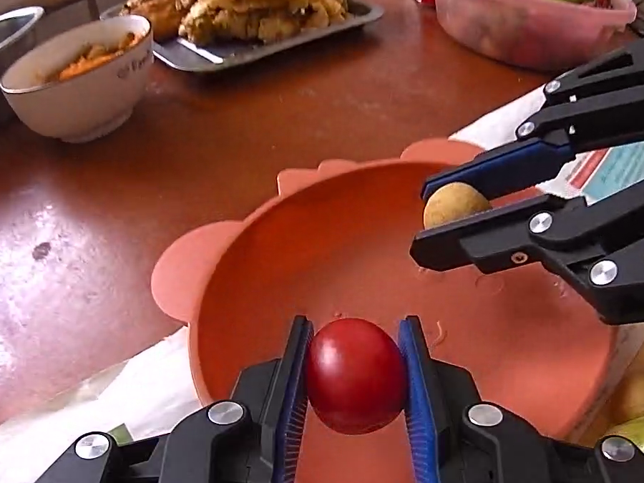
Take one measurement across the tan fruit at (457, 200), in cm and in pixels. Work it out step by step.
Actual size ~ 2.2 cm
Edge pixels: (423, 212), (479, 193)
Size in the image = sqrt((479 - 423)**2 + (212 - 193)**2) = 59 px
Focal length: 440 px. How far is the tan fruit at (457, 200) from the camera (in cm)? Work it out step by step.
Depth = focal length * actual size / size in the image = 440 * 2.2 / 59 = 16.4 cm
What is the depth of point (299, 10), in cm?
35.1
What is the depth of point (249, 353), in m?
0.14
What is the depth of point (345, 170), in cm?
18.9
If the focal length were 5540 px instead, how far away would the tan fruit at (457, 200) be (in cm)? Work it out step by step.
Depth = focal length * actual size / size in the image = 5540 * 2.2 / 59 = 206.6 cm
